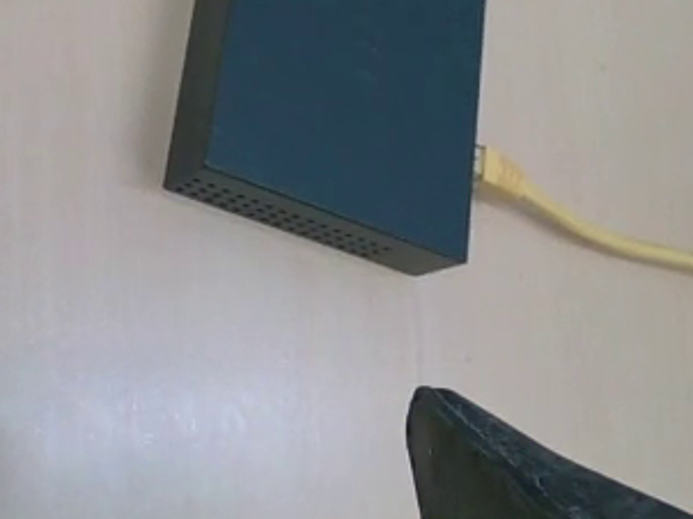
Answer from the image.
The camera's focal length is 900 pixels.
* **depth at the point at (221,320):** 0.264 m
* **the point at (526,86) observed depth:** 0.371 m
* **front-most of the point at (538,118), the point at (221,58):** the point at (221,58)
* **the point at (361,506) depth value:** 0.283 m
